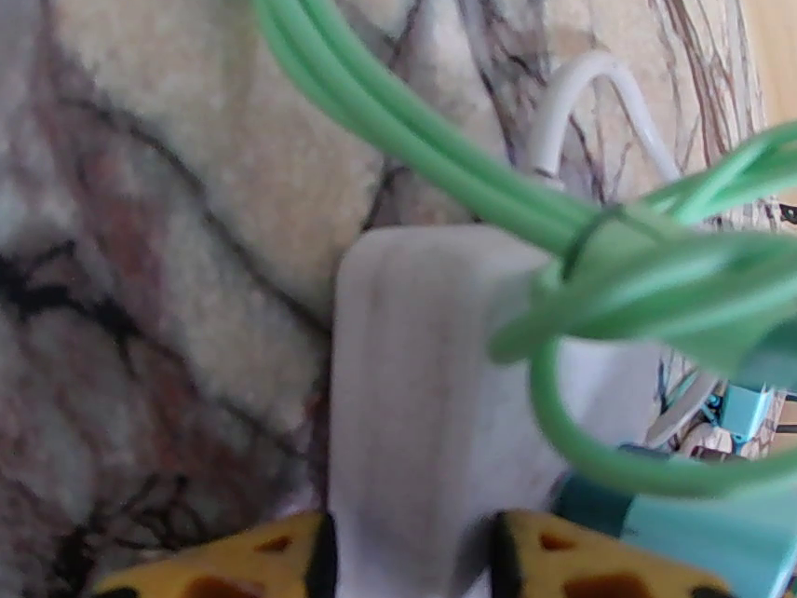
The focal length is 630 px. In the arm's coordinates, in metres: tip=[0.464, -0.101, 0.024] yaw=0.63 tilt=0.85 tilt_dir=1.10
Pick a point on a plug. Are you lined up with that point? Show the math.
Plug: at (695, 533)
Where the gripper would land if lowered vertically: (384, 515)
Offset right in the picture ≈ 0.026 m
Offset up in the picture ≈ -0.002 m
Picture right, in the arm's axes = (cos(yaw), sin(yaw)) = (cos(0.63), sin(0.63)) = (0.808, 0.589)
Picture up, in the arm's axes = (-sin(yaw), cos(yaw)) = (-0.589, 0.808)
Move = offset right × picture right + offset up × picture up = 0.026 × (0.808, 0.589) + (-0.002) × (-0.589, 0.808) = (0.022, 0.014) m
Goal = tip + move = (0.464, -0.101) + (0.022, 0.014) = (0.486, -0.087) m
Length of the move = √(0.022² + 0.014²) = 0.026 m
Lined up (within 0.02 m)? 0.026 ≥ 0.02, so no
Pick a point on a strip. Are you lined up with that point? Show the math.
Strip: at (424, 403)
Where the gripper would land if lowered vertically: (384, 515)
Offset right in the picture ≈ 0.000 m
Offset up in the picture ≈ 0.022 m
Picture right, in the arm's axes = (cos(yaw), sin(yaw)) = (cos(0.63), sin(0.63)) = (0.808, 0.589)
Picture up, in the arm's axes = (-sin(yaw), cos(yaw)) = (-0.589, 0.808)
Move = offset right × picture right + offset up × picture up = 0.000 × (0.808, 0.589) + 0.022 × (-0.589, 0.808) = (-0.013, 0.018) m
Goal = tip + move = (0.464, -0.101) + (-0.013, 0.018) = (0.451, -0.083) m
Length of the move = √((-0.013)² + 0.018²) = 0.022 m
Lined up (within 0.02 m)? 0.022 ≥ 0.02, so no
